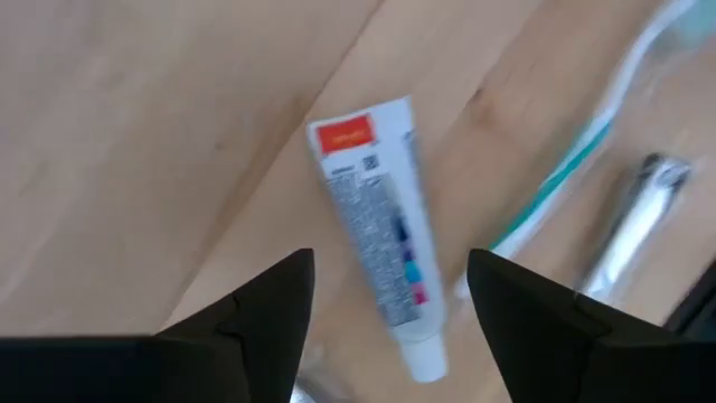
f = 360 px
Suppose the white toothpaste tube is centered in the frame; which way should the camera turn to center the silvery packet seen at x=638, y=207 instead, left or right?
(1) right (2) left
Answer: (1) right
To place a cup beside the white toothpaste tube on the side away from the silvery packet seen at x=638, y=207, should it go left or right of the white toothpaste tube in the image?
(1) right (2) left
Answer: (2) left
